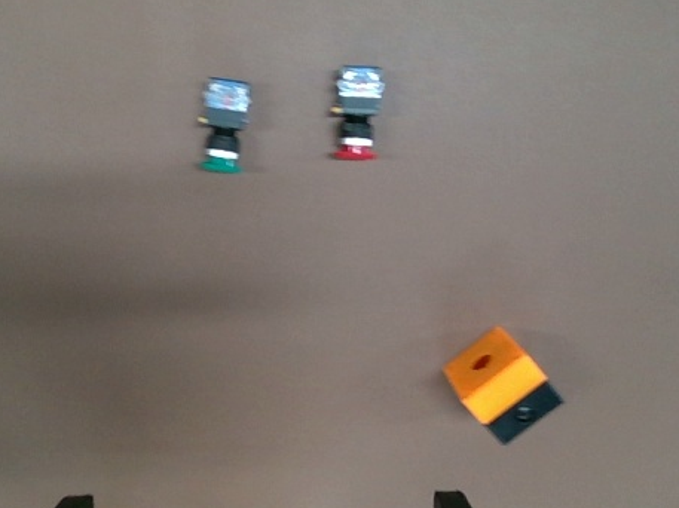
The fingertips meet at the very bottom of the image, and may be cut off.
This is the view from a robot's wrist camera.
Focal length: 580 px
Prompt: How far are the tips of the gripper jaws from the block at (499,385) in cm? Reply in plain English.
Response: About 40.5 centimeters straight-line.

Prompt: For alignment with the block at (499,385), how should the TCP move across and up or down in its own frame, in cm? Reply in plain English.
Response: Shift 19.2 centimeters right and 6.5 centimeters down.

